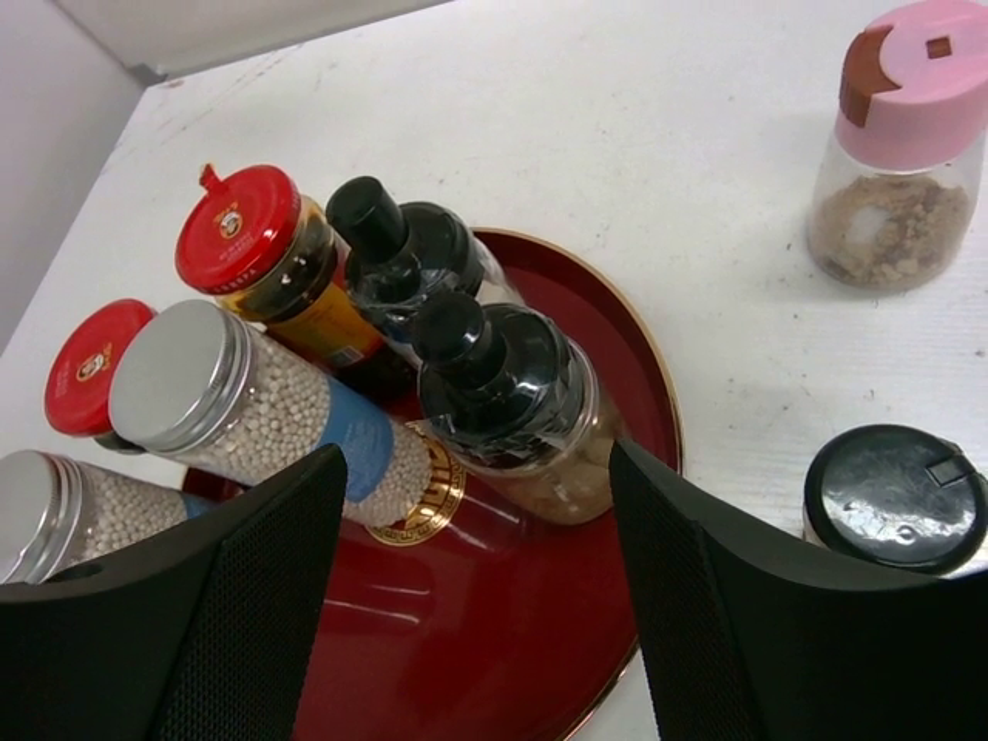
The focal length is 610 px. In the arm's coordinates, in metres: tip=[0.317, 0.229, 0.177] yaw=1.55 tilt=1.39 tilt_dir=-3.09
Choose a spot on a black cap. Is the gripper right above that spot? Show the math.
Black cap: pixel (362, 212)
Going straight down, the gripper lands at: (629, 568)
Error right in the picture ≈ -0.048 m
Error up in the picture ≈ 0.103 m
Picture right, in the arm's axes = (cos(yaw), sin(yaw)) = (cos(1.55), sin(1.55)) = (0.021, 1.000)
Picture up, in the arm's axes = (-sin(yaw), cos(yaw)) = (-1.000, 0.021)
Move = error right * picture right + error up * picture up = -0.048 * (0.021, 1.000) + 0.103 * (-1.000, 0.021) = (-0.104, -0.046) m
New position = tip + move = (0.317, 0.229) + (-0.104, -0.046) = (0.213, 0.183) m
Length of the move = sqrt((-0.104)^2 + (-0.046)^2) = 0.114 m
Lined up (within 0.02 m)? 0.114 >= 0.02, so no
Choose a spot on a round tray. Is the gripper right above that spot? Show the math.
Round tray: pixel (479, 621)
Going straight down, the gripper lands at: (629, 568)
Error right in the picture ≈ -0.075 m
Error up in the picture ≈ -0.018 m
Picture right, in the arm's axes = (cos(yaw), sin(yaw)) = (cos(1.55), sin(1.55)) = (0.021, 1.000)
Picture up, in the arm's axes = (-sin(yaw), cos(yaw)) = (-1.000, 0.021)
Move = error right * picture right + error up * picture up = -0.075 * (0.021, 1.000) + (-0.018) * (-1.000, 0.021) = (0.016, -0.075) m
New position = tip + move = (0.317, 0.229) + (0.016, -0.075) = (0.333, 0.154) m
Length of the move = sqrt(0.016^2 + (-0.075)^2) = 0.077 m
Lined up (within 0.02 m)? 0.077 >= 0.02, so no
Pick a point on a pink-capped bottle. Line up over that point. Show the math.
Pink-capped bottle: pixel (900, 173)
Going straight down, the gripper lands at: (629, 568)
Error right in the picture ≈ 0.134 m
Error up in the picture ≈ 0.114 m
Picture right, in the arm's axes = (cos(yaw), sin(yaw)) = (cos(1.55), sin(1.55)) = (0.021, 1.000)
Picture up, in the arm's axes = (-sin(yaw), cos(yaw)) = (-1.000, 0.021)
Move = error right * picture right + error up * picture up = 0.134 * (0.021, 1.000) + 0.114 * (-1.000, 0.021) = (-0.111, 0.136) m
New position = tip + move = (0.317, 0.229) + (-0.111, 0.136) = (0.206, 0.365) m
Length of the move = sqrt((-0.111)^2 + 0.136^2) = 0.176 m
Lined up before the move (within 0.02 m)? 0.176 >= 0.02, so no
